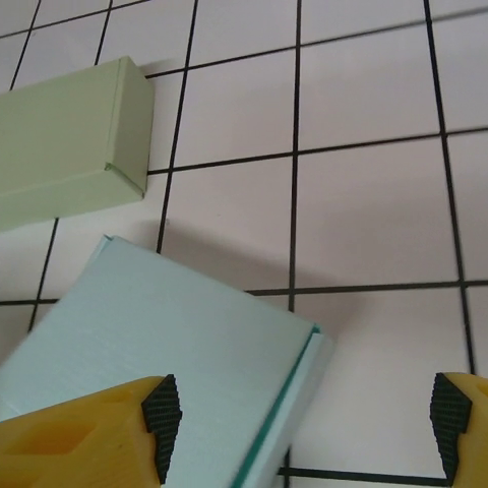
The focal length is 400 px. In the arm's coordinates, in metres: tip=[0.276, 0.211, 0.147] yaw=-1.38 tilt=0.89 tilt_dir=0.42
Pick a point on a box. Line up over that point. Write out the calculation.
Box: at (164, 346)
Spot straight below the gripper: (374, 407)
Offset right in the picture ≈ -0.100 m
Offset up in the picture ≈ 0.031 m
Picture right, in the arm's axes = (cos(yaw), sin(yaw)) = (cos(-1.38), sin(-1.38)) = (0.190, -0.982)
Picture up, in the arm's axes = (-sin(yaw), cos(yaw)) = (0.982, 0.190)
Move = offset right * picture right + offset up * picture up = -0.100 * (0.190, -0.982) + 0.031 * (0.982, 0.190) = (0.011, 0.104) m
Target = tip + move = (0.276, 0.211) + (0.011, 0.104) = (0.287, 0.315) m
Distance to move = sqrt(0.011^2 + 0.104^2) = 0.105 m
Lined up already (within 0.02 m)? 0.105 >= 0.02, so no
